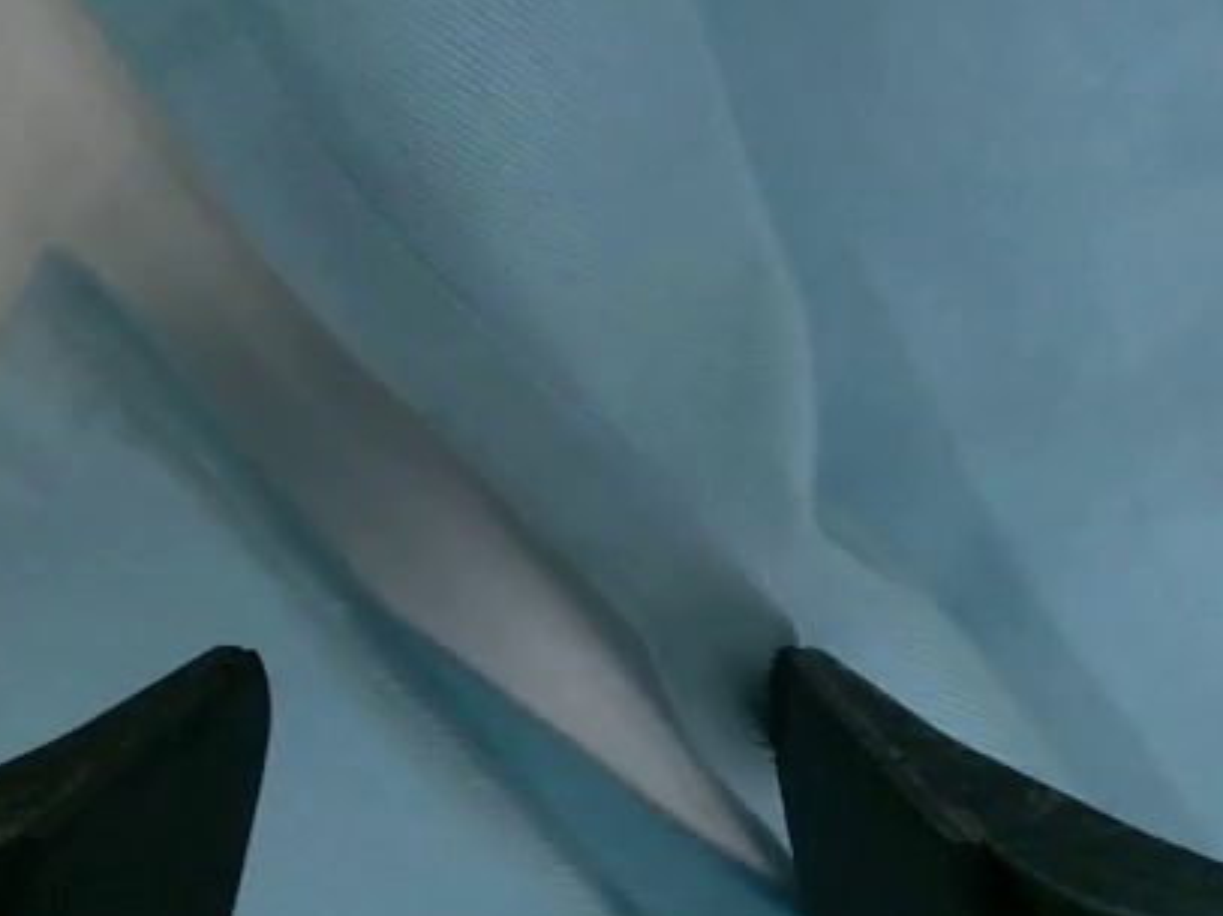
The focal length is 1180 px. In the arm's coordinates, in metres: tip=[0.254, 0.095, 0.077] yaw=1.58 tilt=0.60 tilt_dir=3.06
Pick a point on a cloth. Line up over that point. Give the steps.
Cloth: pixel (896, 223)
Where the gripper would land: (509, 552)
Offset right in the image ≈ 0.064 m
Offset up in the image ≈ 0.052 m
Image right, in the arm's axes = (cos(yaw), sin(yaw)) = (cos(1.58), sin(1.58)) = (-0.009, 1.000)
Image up, in the arm's axes = (-sin(yaw), cos(yaw)) = (-1.000, -0.009)
Move = offset right * image right + offset up * image up = 0.064 * (-0.009, 1.000) + 0.052 * (-1.000, -0.009) = (-0.053, 0.064) m
Target = tip + move = (0.254, 0.095) + (-0.053, 0.064) = (0.201, 0.159) m
Distance to move = sqrt((-0.053)^2 + 0.064^2) = 0.083 m
Already lined up (within 0.02 m)? 0.083 >= 0.02, so no
